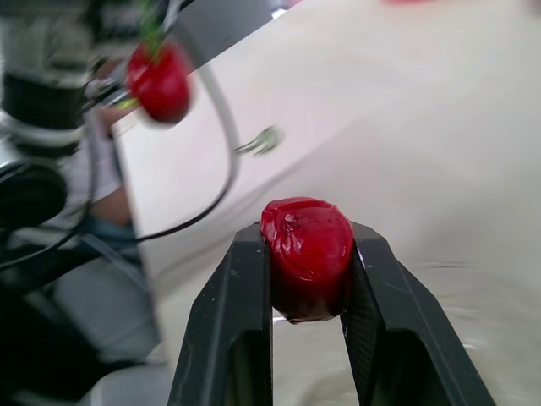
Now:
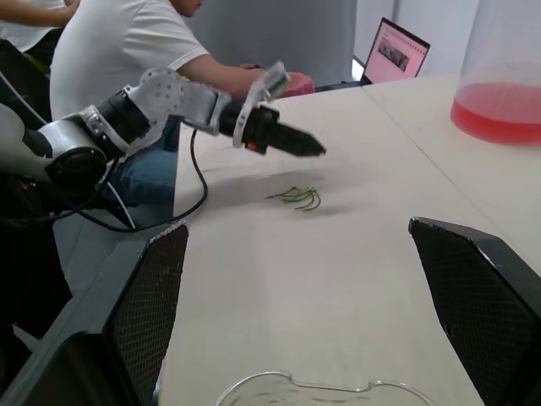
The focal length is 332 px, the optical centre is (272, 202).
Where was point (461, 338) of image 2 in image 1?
on the gripper
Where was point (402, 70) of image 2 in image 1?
out of view
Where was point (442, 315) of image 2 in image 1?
on the gripper
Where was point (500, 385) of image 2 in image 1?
on the gripper
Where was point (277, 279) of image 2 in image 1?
hidden
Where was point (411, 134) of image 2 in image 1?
[348, 30]
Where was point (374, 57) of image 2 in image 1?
out of view
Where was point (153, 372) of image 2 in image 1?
on the gripper
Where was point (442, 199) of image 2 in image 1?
[404, 71]
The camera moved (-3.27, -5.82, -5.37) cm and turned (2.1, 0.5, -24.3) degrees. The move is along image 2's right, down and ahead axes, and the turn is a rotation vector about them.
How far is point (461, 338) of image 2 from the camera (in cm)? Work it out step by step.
In image 1: it moves with the camera, so can't triangulate
Depth by eye ≈ 7.8 cm
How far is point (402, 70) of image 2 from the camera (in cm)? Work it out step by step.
In image 1: out of view, so can't triangulate
Depth by eye ≈ 98.7 cm
